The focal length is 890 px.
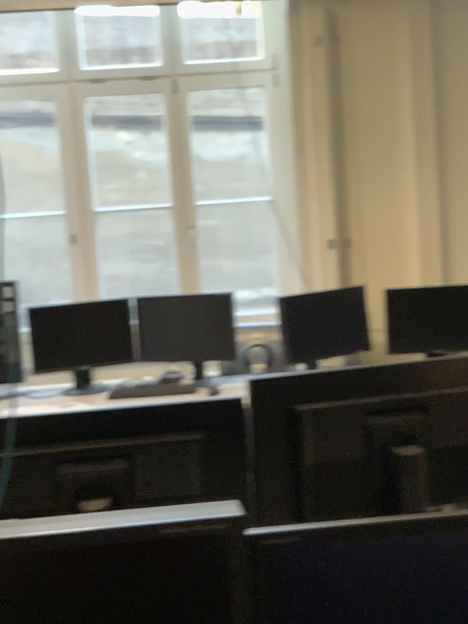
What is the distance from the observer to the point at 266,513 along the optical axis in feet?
5.28

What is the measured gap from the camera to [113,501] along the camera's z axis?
152 centimetres

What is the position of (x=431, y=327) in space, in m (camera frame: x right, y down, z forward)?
(1.05, 0.08, 4.74)

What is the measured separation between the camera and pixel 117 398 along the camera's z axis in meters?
1.60

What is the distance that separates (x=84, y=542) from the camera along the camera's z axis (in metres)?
0.85

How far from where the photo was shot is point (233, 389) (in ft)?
5.35

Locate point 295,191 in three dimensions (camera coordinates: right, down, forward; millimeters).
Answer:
(343, -675, 4985)

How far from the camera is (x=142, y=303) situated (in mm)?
4814

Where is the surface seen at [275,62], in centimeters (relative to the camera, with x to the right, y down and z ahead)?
(23, -139, 496)

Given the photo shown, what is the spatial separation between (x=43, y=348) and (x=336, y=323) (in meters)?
1.57

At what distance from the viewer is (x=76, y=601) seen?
2.80 feet

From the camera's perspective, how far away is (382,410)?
1669 millimetres

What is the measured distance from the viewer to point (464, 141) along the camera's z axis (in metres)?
5.01
